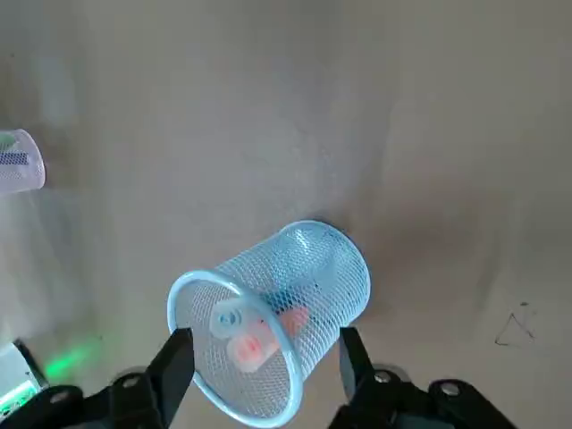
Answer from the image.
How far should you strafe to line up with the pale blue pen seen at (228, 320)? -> Left: 1.7 centimeters.
